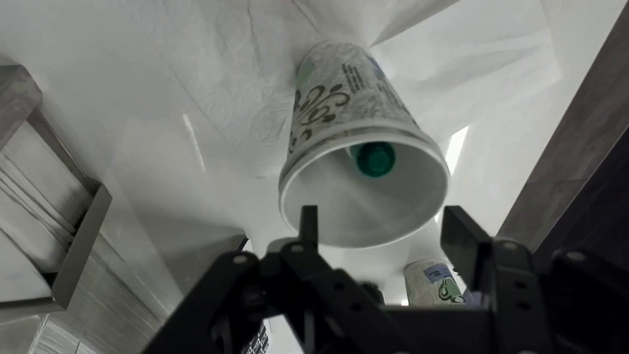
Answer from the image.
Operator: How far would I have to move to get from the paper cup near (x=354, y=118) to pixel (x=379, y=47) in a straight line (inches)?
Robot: 4.3 inches
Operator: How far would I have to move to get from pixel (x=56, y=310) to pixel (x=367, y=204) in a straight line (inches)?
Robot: 9.6 inches
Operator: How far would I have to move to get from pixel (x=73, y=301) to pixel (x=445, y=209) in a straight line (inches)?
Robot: 14.3 inches
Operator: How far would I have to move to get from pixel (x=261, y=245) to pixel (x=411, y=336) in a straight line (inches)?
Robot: 13.5 inches
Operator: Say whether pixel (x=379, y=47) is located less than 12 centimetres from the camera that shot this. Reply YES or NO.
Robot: NO
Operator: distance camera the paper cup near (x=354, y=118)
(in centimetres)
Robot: 16.5 centimetres
